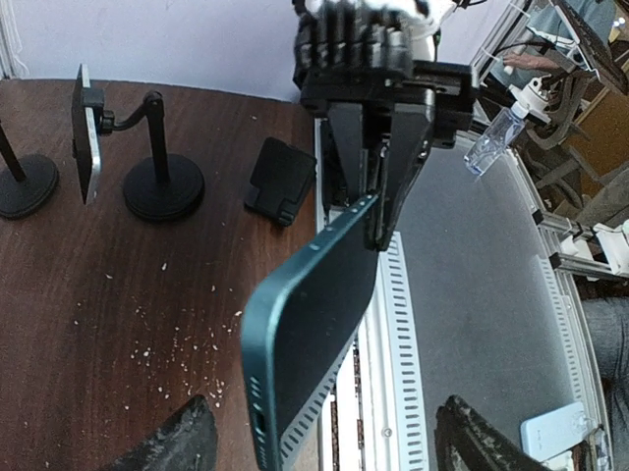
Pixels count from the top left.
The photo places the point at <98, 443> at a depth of 235 mm.
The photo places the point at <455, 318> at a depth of 435 mm.
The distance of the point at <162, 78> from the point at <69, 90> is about 197 mm.
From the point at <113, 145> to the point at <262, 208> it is 262 mm.
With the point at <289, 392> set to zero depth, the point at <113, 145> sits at 339 mm.
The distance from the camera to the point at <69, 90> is 447 mm.
